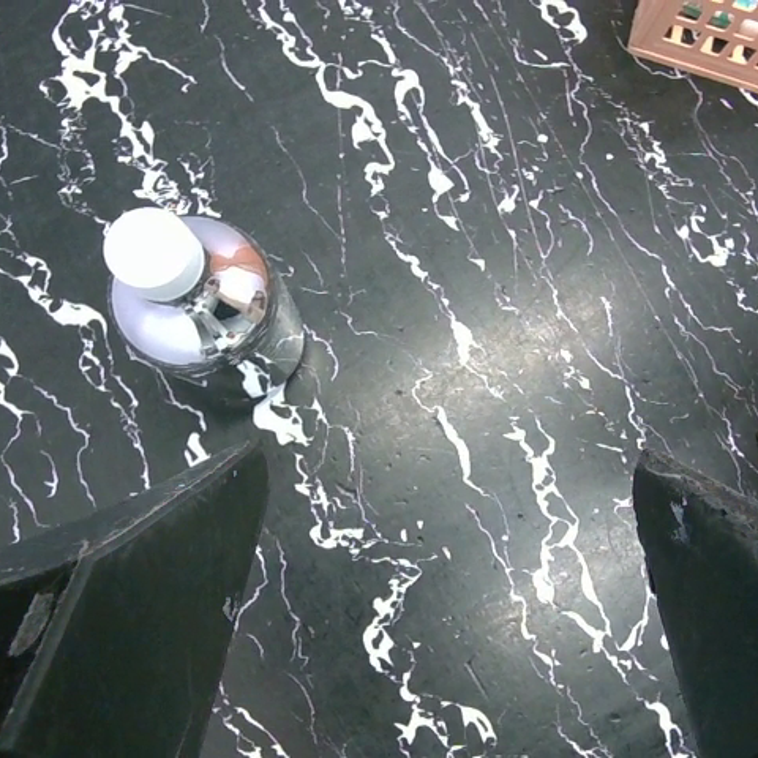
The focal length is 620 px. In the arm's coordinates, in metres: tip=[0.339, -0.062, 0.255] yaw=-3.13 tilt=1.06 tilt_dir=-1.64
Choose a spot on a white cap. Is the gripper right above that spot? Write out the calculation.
White cap: at (155, 256)
Spot straight below the gripper: (400, 482)
Error right in the picture ≈ -0.098 m
Error up in the picture ≈ 0.075 m
Picture right, in the arm's axes = (cos(yaw), sin(yaw)) = (cos(-3.13), sin(-3.13)) = (-1.000, -0.012)
Picture up, in the arm's axes = (-sin(yaw), cos(yaw)) = (0.012, -1.000)
Move = error right × picture right + error up × picture up = -0.098 × (-1.000, -0.012) + 0.075 × (0.012, -1.000) = (0.099, -0.074) m
Target = tip + move = (0.339, -0.062) + (0.099, -0.074) = (0.438, -0.136) m
Distance to move = √(0.099² + (-0.074)²) = 0.124 m
Lined up (within 0.02 m)? 0.124 ≥ 0.02, so no
